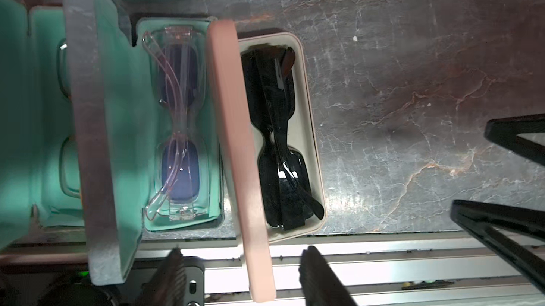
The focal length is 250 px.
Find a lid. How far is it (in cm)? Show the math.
Location: (223, 47)
Opposite edges: (218, 20), (261, 301)
Size in pixels = sqrt((261 - 218)^2 + (301 - 20)^2) = 284 px
Actual size ≈ 15.4 cm
Depth = focal length * actual size / size in pixels = 250 * 15.4 / 284 = 13.6 cm
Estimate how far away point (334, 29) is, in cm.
23.4
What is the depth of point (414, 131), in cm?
24.4
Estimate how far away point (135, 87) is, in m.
0.195
